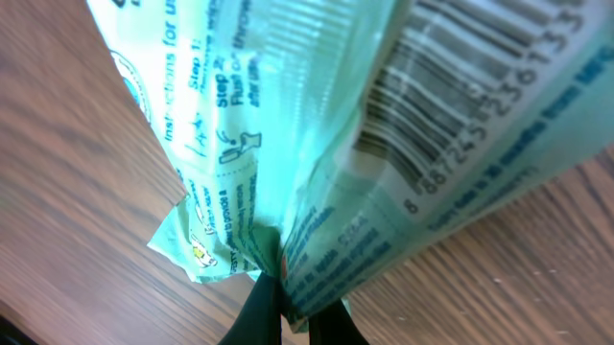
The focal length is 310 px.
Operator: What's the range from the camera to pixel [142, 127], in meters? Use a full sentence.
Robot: Seen from the camera, pixel [142, 127] lies at a depth of 0.112 meters.
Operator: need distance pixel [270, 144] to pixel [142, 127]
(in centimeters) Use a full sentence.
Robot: The Euclidean distance from pixel [270, 144] to pixel [142, 127] measures 4.7 centimeters.
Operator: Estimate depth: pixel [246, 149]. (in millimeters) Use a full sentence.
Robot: Pixel [246, 149] appears at a camera distance of 109 millimeters.
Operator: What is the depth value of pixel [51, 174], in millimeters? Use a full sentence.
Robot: The depth of pixel [51, 174] is 138 millimeters.
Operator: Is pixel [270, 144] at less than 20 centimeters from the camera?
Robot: Yes
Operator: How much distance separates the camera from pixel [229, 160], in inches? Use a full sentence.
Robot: Seen from the camera, pixel [229, 160] lies at a depth of 4.4 inches.
